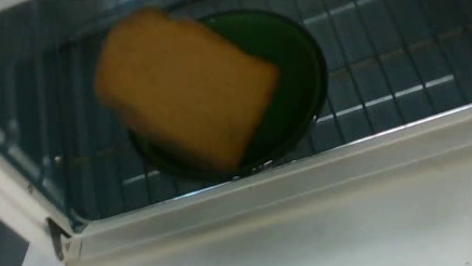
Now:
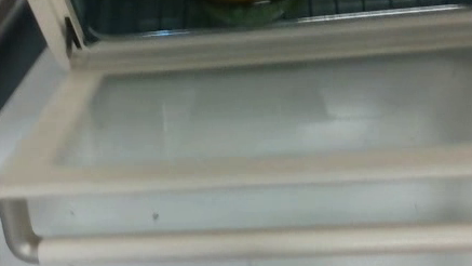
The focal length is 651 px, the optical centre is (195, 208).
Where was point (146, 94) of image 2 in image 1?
[153, 264]
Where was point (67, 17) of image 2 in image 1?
[47, 217]
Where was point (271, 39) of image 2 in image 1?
[276, 184]
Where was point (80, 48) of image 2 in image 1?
[70, 237]
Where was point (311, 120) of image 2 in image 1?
[344, 260]
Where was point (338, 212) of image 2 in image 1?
out of view
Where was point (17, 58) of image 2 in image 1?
hidden
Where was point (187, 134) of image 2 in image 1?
out of view
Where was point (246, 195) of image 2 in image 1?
out of view
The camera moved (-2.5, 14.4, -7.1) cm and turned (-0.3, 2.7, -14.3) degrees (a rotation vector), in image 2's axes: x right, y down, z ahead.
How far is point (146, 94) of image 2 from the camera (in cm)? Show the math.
Match in image 1: (153, 264)
Lens distortion: small
Corrected for the turn = (153, 264) rotated by (0.3, -2.7, 14.3) degrees = (110, 245)
Disparity in y = 245 - 94 = 151 px
Pixels from centre = 245 - 208 = 37 px
Depth = (focal length * move down - pixels from centre * move ahead) / disparity = (651 * 14.4 - 37 * (-7.1)) / 151 = (9374.4 - (-262.7)) / 151 = 9637.1 / 151 = 63.8 cm
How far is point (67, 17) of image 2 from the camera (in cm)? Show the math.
Match in image 1: (47, 217)
Lens distortion: small
Corrected for the turn = (47, 217) rotated by (0.3, -2.7, 14.3) degrees = (17, 173)
Disparity in y = 173 - 17 = 156 px
Pixels from centre = 173 - 208 = -35 px
Depth = (focal length * move down - pixels from centre * move ahead) / disparity = (651 * 14.4 - (-35) * (-7.1)) / 156 = (9374.4 - 248.5) / 156 = 9125.9 / 156 = 58.5 cm
